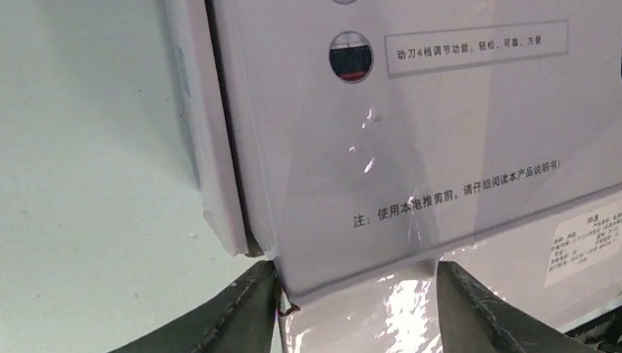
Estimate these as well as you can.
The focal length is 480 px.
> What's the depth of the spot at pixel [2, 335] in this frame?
I'd say 20.6 cm.
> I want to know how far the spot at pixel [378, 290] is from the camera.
Its depth is about 13.7 cm.
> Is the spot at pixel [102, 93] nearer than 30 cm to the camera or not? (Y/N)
Y
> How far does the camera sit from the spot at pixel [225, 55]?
Approximately 12.0 cm.
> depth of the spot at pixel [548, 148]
It's roughly 15.3 cm from the lens.
